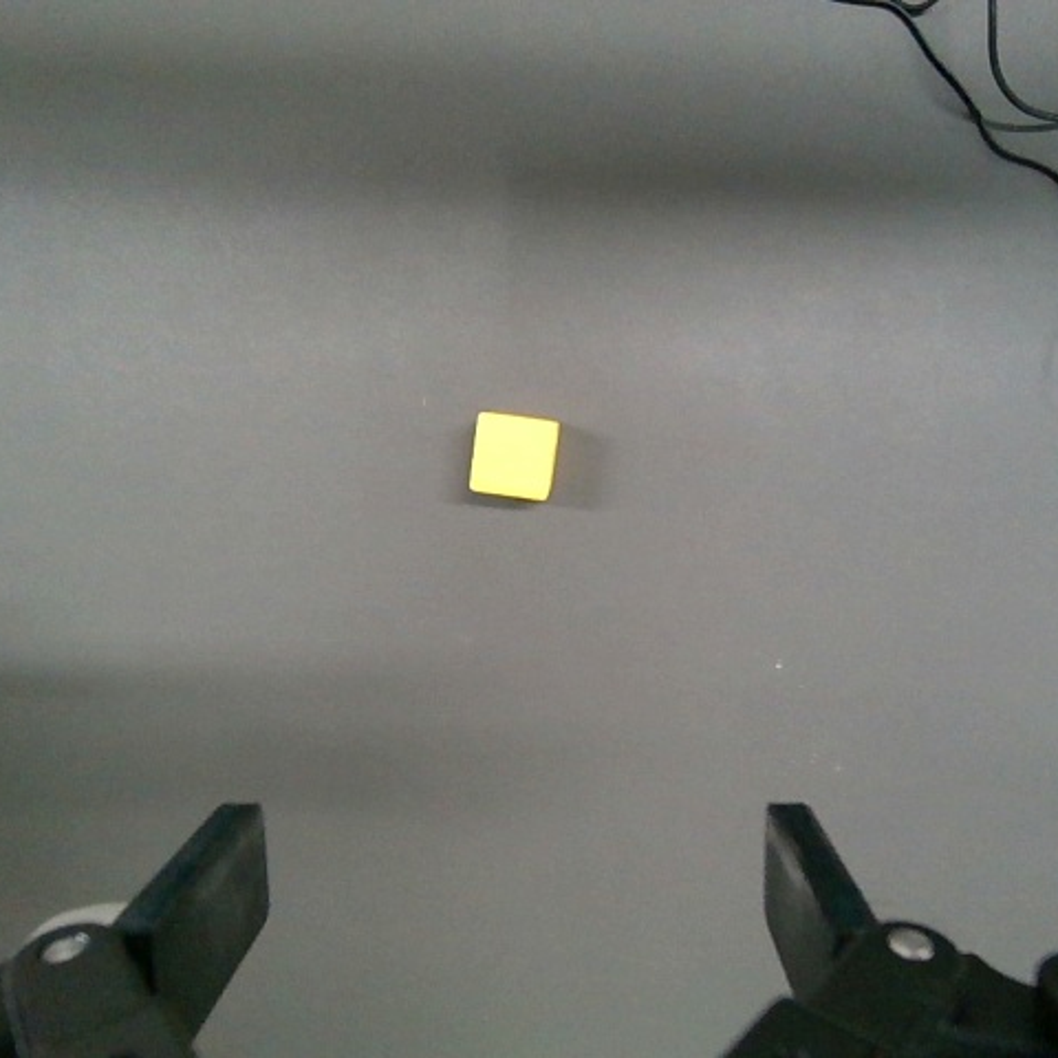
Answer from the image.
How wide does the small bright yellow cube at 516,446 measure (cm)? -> 5.0 cm
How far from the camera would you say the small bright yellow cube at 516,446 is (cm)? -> 54.1 cm
